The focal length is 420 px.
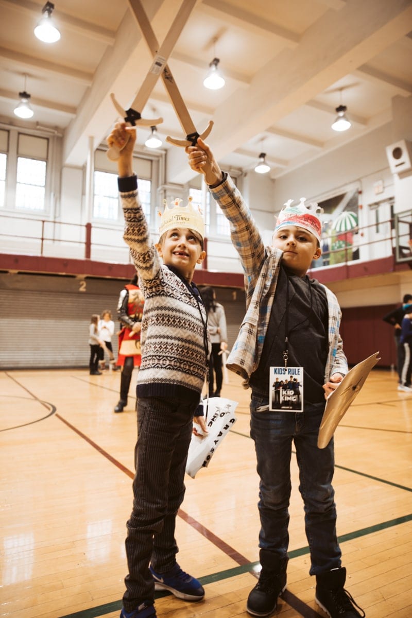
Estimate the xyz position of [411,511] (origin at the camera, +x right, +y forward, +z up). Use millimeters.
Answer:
(1168, 2398, -1150)

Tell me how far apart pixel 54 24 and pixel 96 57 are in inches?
112

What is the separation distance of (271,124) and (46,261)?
24.0ft

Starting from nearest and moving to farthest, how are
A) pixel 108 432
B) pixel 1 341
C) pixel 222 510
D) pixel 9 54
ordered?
pixel 222 510 < pixel 108 432 < pixel 9 54 < pixel 1 341

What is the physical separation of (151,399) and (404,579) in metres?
1.28

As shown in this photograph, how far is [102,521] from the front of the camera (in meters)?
2.23

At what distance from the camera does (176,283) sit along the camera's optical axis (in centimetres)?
165

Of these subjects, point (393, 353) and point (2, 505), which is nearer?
point (2, 505)

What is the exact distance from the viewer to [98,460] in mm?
3348

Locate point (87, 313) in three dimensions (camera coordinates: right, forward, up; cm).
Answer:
(-399, 1425, -15)

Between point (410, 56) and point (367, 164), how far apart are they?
152 inches

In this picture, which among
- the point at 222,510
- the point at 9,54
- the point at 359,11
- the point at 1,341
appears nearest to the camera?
the point at 222,510

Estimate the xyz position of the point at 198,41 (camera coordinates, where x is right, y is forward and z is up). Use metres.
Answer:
(-0.18, 10.09, 6.37)

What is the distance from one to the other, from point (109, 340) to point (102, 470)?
28.0 ft

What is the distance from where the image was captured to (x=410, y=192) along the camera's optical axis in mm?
11781

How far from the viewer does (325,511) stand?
154cm

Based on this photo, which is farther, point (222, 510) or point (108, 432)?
point (108, 432)

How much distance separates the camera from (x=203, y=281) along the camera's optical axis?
1371 centimetres

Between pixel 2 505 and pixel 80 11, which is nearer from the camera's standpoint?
pixel 2 505

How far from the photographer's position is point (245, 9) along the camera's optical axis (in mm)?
8828

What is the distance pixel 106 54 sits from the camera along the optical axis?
10641 mm

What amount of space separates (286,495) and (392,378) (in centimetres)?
1039

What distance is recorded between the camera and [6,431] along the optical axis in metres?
4.32
